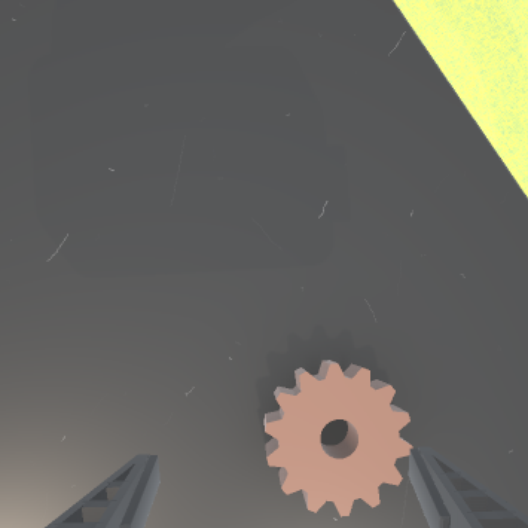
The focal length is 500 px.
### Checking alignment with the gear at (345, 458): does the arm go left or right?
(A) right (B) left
A

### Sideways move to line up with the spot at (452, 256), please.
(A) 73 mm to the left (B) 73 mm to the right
B

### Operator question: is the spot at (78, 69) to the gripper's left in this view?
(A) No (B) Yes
B

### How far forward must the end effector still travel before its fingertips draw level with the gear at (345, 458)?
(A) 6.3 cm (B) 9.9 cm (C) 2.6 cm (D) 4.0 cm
A

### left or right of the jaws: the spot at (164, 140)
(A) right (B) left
B

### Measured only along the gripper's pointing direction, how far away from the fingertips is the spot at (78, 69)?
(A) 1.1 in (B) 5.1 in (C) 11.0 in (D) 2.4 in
B

